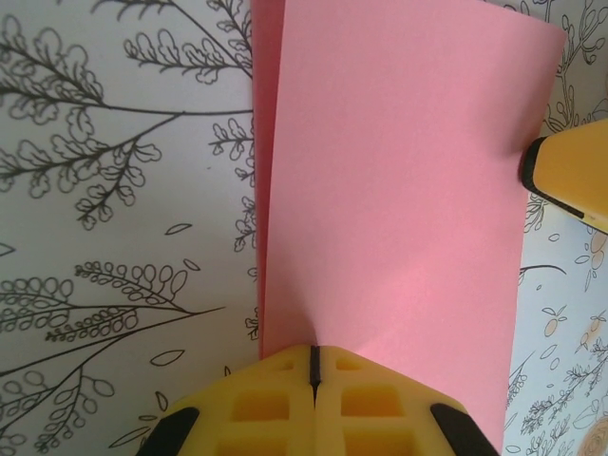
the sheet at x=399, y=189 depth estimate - 0.093 meters
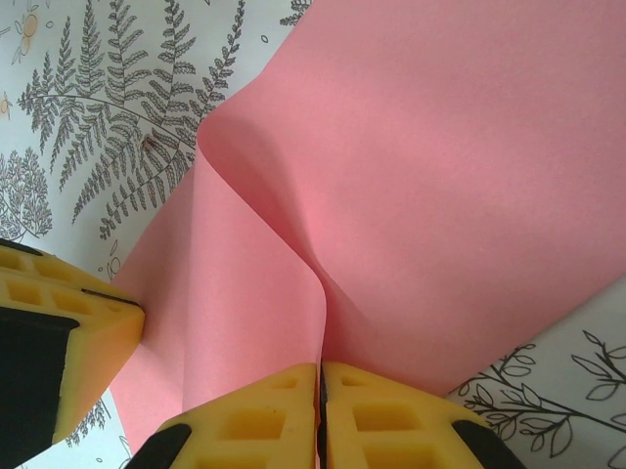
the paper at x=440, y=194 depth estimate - 0.083 meters
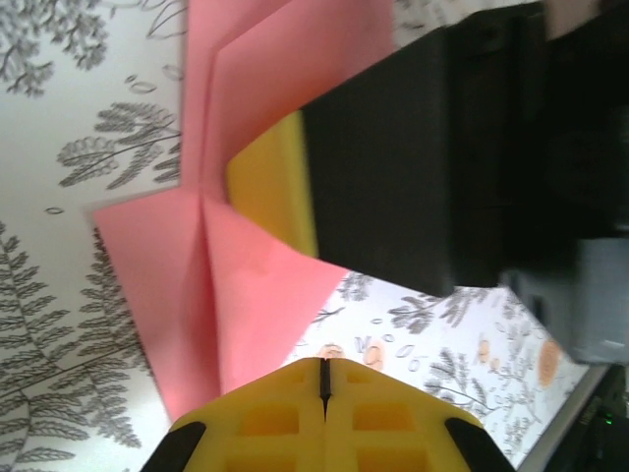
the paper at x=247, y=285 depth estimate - 0.126 meters
